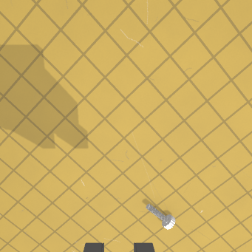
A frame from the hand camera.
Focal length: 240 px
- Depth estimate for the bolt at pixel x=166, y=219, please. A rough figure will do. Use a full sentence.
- The bolt at pixel x=166, y=219 lies at roughly 0.20 m from the camera.
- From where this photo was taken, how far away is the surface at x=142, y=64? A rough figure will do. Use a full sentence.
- As far as I can tell, the surface at x=142, y=64 is 0.17 m from the camera.
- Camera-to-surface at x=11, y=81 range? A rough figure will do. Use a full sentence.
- The surface at x=11, y=81 lies at roughly 0.17 m from the camera.
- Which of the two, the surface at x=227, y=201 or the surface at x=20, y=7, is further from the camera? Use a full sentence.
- Of the pair the surface at x=227, y=201 and the surface at x=20, y=7, the one farther out is the surface at x=227, y=201.
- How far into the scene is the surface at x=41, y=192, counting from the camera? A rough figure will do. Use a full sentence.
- In camera coordinates, the surface at x=41, y=192 has a depth of 0.20 m.
